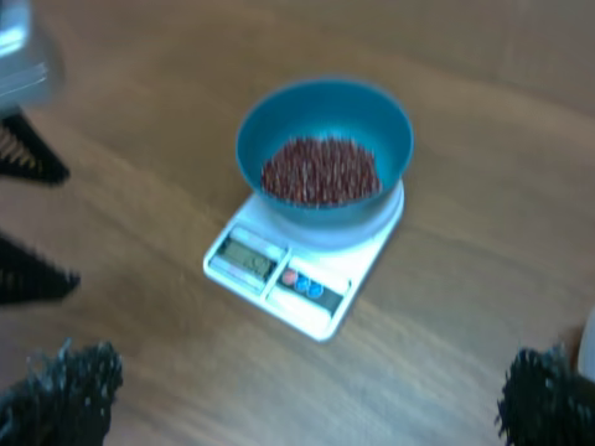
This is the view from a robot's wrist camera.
offset to the blue bowl at (x=321, y=107), gripper frame = right: 3 millimetres; up: 2 millimetres; forward: 383 millimetres
gripper advance to level with the white scale at (x=293, y=266) = 276 millimetres
L/R of the white scale at (x=293, y=266) w.r.t. gripper = left
